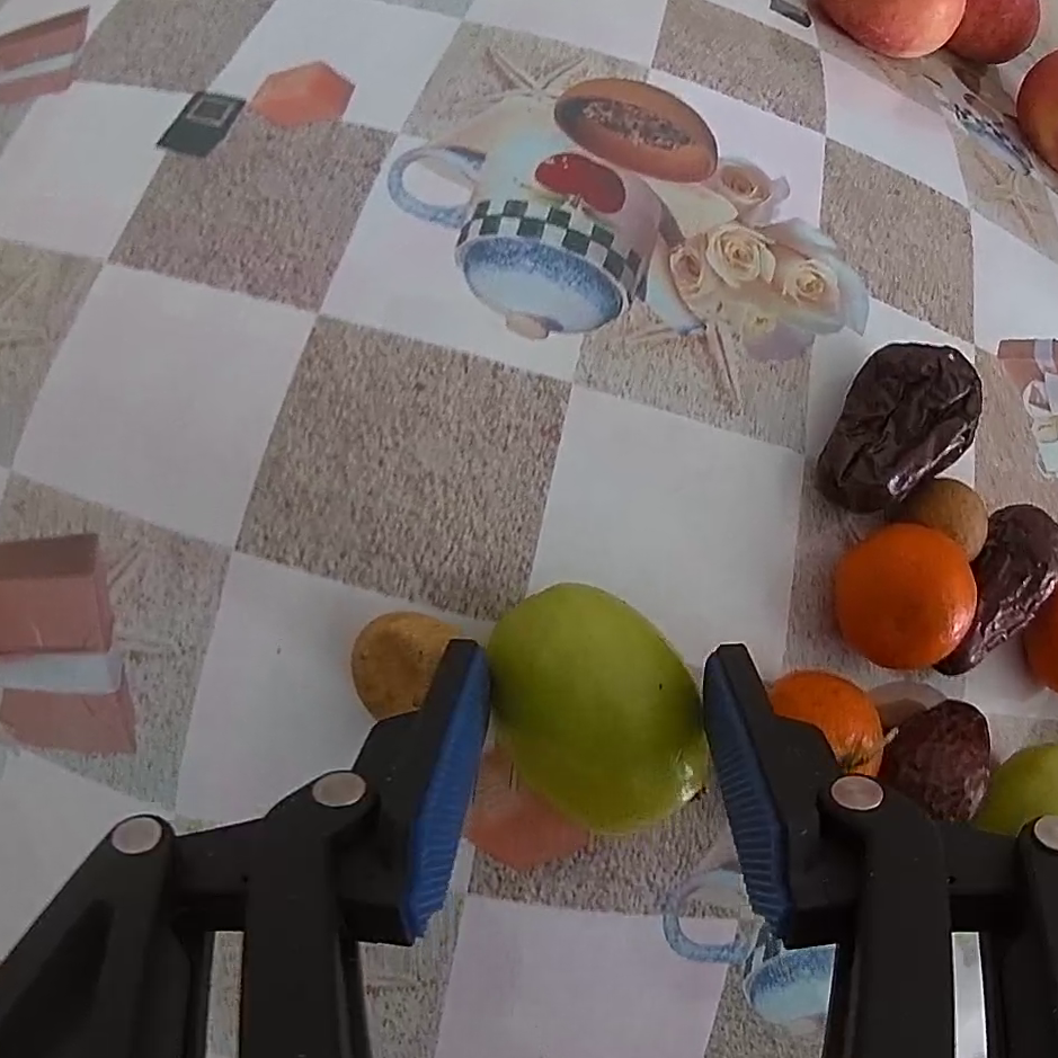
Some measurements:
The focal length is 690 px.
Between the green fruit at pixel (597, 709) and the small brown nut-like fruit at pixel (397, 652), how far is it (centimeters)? 4.2cm
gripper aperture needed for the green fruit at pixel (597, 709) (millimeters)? 36mm
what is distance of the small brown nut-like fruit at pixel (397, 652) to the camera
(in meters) 0.130m
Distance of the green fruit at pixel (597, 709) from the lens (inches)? 4.5in
